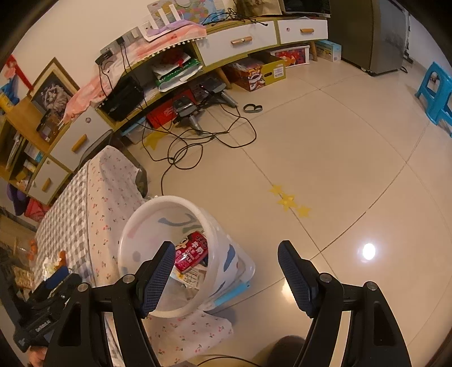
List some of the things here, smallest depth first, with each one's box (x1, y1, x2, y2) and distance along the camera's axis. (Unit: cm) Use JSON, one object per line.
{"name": "white plastic trash bin", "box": [118, 196, 255, 318], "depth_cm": 28.1}
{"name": "yellow cardboard box", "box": [224, 51, 286, 91], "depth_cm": 71.3}
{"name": "red box", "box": [146, 89, 196, 129], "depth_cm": 81.1}

